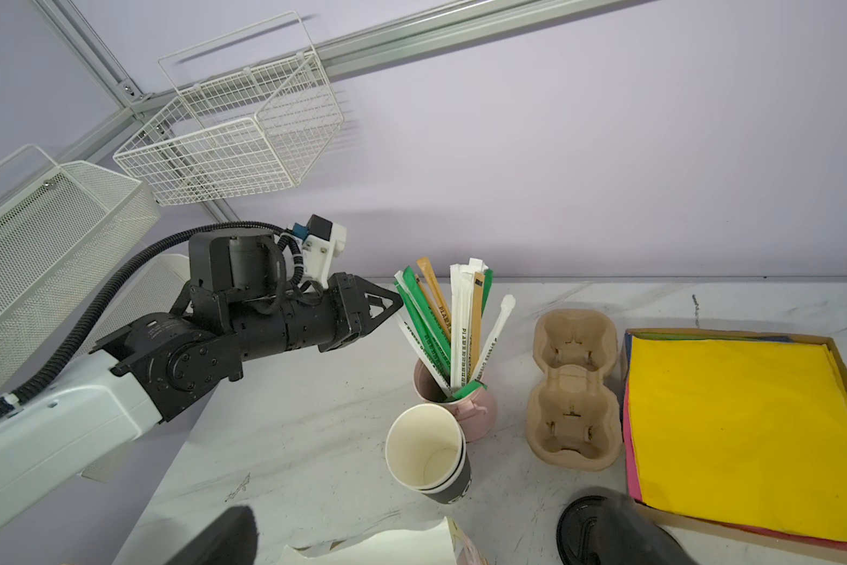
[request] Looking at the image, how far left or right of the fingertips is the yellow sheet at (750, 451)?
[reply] right 33.5 centimeters
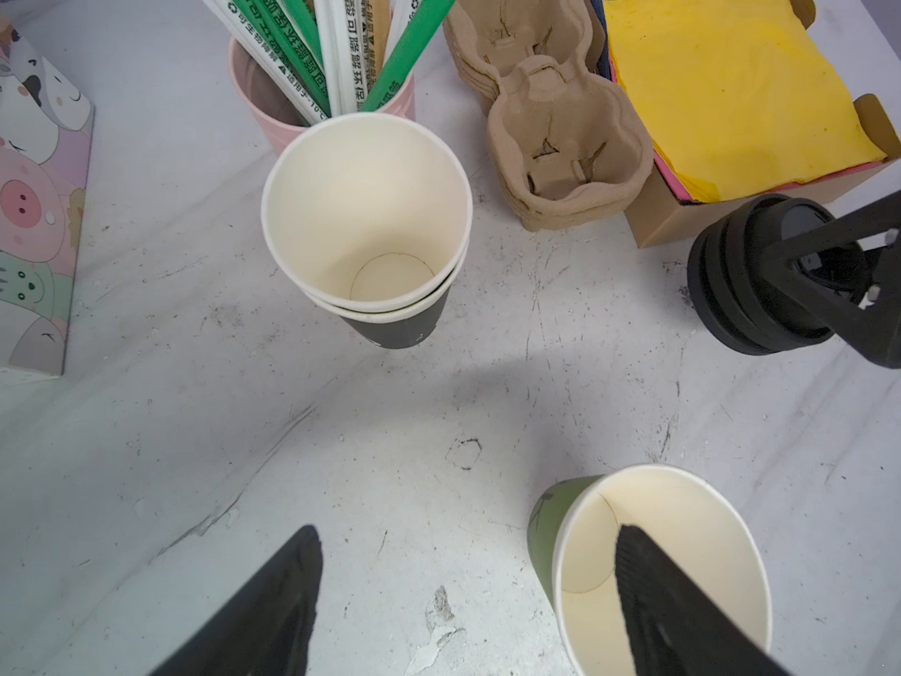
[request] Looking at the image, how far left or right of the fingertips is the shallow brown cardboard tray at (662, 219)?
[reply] right 13.9 centimeters
